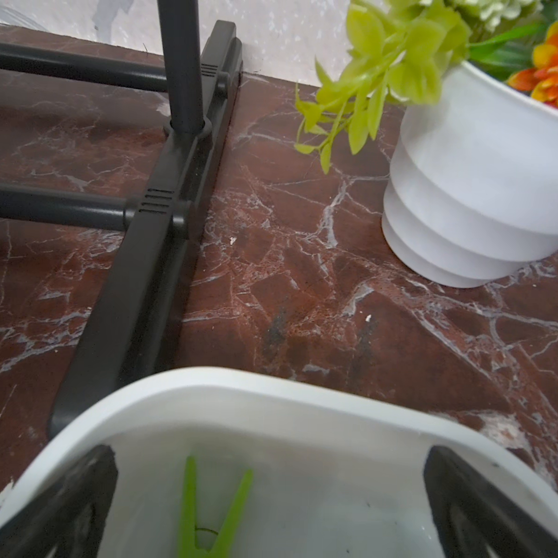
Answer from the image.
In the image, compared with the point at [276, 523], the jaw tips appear higher.
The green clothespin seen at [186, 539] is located 0.055 m from the end effector's fingertips.
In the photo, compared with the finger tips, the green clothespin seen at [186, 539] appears lower.
